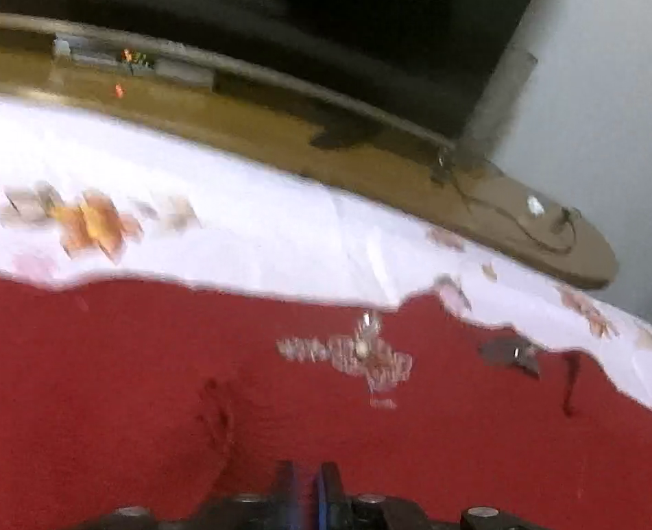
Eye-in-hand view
Camera-wise, the spot at column 129, row 309 or the dark red garment at column 33, row 393, which is closer?
Answer:
dark red garment at column 33, row 393
What's the camera depth reading for the silver sequin motif at column 362, row 354, in centimetres? Round it. Number only.
Answer:
21
Camera-to-spot at column 384, row 33 range, in centimetres? Round it. Number only.
Answer:
72
Estimate depth: the small dark label at column 509, row 350. (Unit: centimetres) Round it. Number only.
Answer:
26
How much distance separates the camera from the spot at column 222, row 456, in centimetres? Round it. Number only.
Answer:
14
